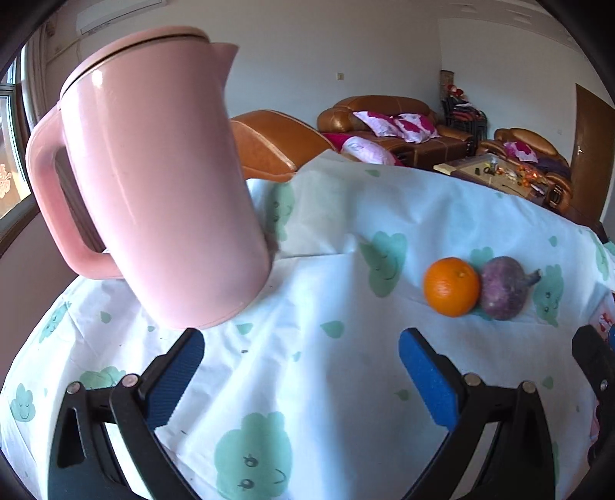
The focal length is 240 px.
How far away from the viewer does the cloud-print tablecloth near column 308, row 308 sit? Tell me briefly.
Close to 15.4 cm.

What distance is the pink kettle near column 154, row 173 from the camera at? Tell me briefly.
11.3 cm or so.

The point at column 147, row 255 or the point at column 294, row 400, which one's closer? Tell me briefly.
The nearer one is the point at column 294, row 400.

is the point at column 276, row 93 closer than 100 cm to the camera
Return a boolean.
false

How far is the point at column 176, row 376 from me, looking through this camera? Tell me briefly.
It's about 7.4 cm away.

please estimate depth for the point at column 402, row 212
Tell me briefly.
18.5 cm, roughly.

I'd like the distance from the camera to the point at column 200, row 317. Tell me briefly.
I'd estimate 17.0 cm.

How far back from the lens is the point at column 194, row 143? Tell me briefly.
It's 12.1 cm away.

